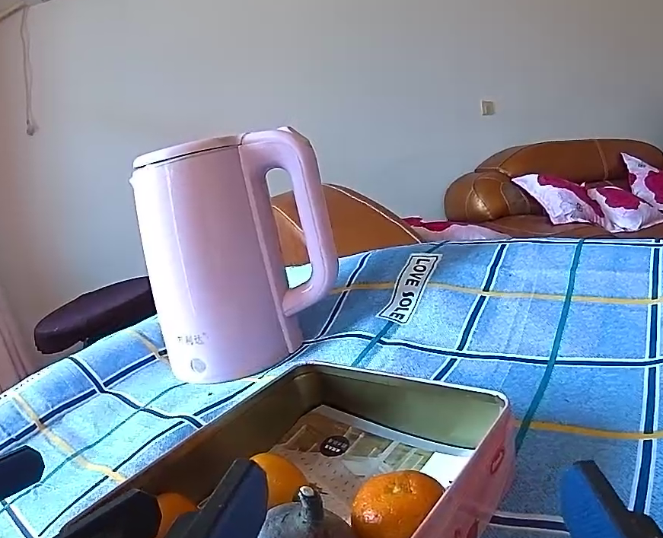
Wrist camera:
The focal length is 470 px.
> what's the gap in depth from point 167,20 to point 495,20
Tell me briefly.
The camera's distance to point 495,20 is greater than its distance to point 167,20 by 0.5 metres.
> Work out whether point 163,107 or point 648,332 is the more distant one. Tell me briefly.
Depth comparison of point 163,107 and point 648,332: the farther is point 163,107.
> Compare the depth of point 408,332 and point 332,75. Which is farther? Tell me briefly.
Of the two, point 408,332 and point 332,75, the farther is point 332,75.
